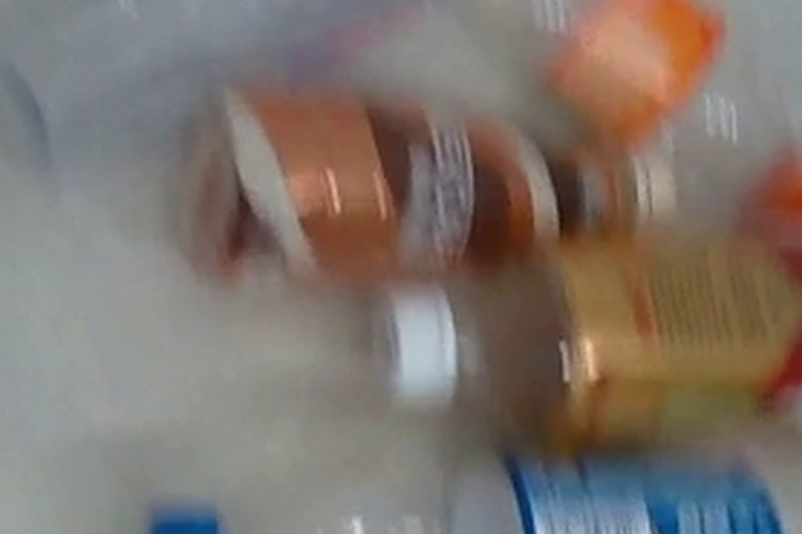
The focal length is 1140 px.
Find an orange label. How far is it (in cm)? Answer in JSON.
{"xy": [633, 62], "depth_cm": 37.7}
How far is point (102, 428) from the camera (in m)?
0.342
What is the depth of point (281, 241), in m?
0.320
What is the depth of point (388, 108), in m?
0.339
